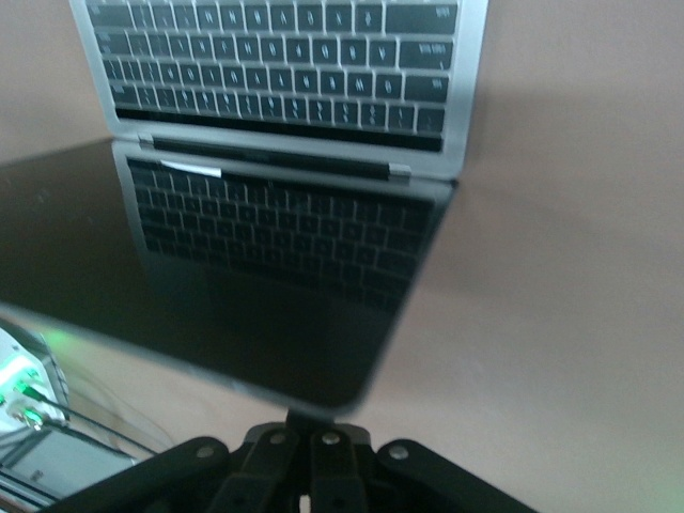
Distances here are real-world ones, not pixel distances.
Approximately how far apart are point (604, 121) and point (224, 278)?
223mm

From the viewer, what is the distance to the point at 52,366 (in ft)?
2.156

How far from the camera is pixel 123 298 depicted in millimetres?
146

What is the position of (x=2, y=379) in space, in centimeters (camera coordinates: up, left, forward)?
(-18.3, 51.3, 61.5)

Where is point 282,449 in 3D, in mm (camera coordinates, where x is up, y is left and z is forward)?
(-52, 17, 112)

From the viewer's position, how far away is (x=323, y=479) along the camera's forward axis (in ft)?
0.305

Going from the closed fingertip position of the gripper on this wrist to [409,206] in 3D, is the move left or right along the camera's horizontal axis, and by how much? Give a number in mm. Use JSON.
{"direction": "right", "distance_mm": 50}

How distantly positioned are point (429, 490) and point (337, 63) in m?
0.242

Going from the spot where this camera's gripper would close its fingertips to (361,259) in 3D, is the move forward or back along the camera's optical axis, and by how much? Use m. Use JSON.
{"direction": "forward", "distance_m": 0.020}

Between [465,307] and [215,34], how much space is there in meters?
0.268

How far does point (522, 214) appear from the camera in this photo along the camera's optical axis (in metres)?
0.274

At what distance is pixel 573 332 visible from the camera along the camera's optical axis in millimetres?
303

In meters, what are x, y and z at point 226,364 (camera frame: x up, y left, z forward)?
(-0.031, 0.034, 0.120)

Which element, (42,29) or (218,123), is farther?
(42,29)

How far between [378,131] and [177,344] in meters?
0.196

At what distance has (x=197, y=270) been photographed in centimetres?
16.7

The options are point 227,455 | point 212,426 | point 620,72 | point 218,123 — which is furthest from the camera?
point 212,426

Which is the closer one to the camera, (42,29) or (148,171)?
(148,171)

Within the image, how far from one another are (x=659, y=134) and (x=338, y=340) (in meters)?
0.221

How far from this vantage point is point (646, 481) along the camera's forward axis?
1.146 feet

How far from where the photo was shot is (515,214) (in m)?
0.275

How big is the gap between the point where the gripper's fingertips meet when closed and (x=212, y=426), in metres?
0.474

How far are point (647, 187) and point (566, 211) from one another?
43mm

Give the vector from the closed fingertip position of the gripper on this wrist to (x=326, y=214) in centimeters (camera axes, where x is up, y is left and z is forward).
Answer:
(8.4, -0.1, 6.7)

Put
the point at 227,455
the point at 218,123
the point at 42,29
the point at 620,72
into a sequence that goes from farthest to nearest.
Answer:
1. the point at 42,29
2. the point at 218,123
3. the point at 620,72
4. the point at 227,455

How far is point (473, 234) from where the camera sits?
292 millimetres

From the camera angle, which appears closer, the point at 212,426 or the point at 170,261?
the point at 170,261
